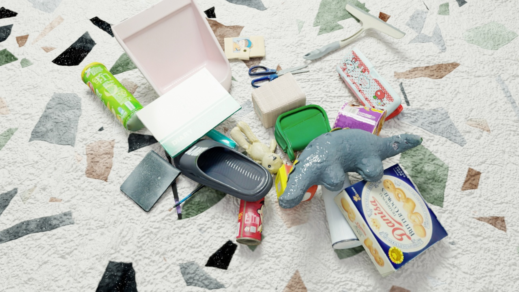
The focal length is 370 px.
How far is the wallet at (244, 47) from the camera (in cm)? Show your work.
Edge pixels: (224, 49), (264, 47)
Real span across the line of sight ≈ 11.5 cm
Span in the image = √((264 − 224)² + (49 − 47)²) = 40 px
Distance from the camera = focal length × real span / span in the image = 370 × 11.5 / 40 = 106.4 cm
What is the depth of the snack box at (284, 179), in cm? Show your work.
Edge pixels: (275, 185), (317, 185)
Real span across the line of sight ≈ 9.4 cm
Span in the image = 317 − 275 = 42 px
Distance from the camera = focal length × real span / span in the image = 370 × 9.4 / 42 = 82.8 cm
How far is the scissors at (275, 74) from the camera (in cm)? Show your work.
Edge pixels: (251, 83), (307, 65)
Real span across the line of sight ≈ 16.2 cm
Span in the image = √((307 − 251)² + (83 − 65)²) = 59 px
Distance from the camera = focal length × real span / span in the image = 370 × 16.2 / 59 = 101.6 cm
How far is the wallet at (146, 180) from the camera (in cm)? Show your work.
Edge pixels: (166, 160), (132, 200)
Real span across the line of sight ≈ 12.2 cm
Span in the image = √((166 − 132)² + (200 − 160)²) = 52 px
Distance from the camera = focal length × real span / span in the image = 370 × 12.2 / 52 = 86.8 cm
